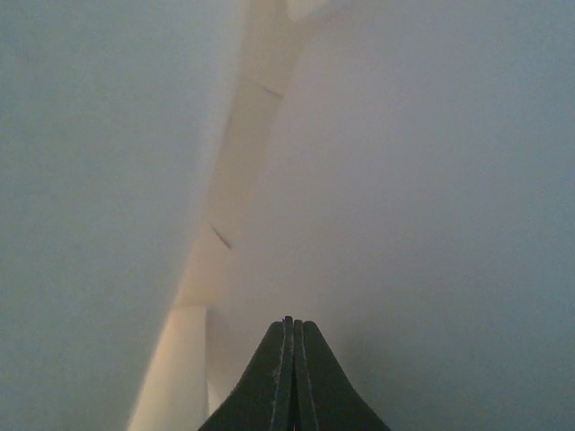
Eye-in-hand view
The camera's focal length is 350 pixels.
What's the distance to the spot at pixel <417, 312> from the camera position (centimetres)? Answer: 10.0 centimetres
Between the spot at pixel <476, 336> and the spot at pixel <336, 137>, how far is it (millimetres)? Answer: 73 millimetres
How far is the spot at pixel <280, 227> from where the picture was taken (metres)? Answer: 0.141 metres
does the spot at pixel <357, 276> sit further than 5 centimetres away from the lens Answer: Yes
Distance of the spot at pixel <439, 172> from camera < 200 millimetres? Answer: Yes
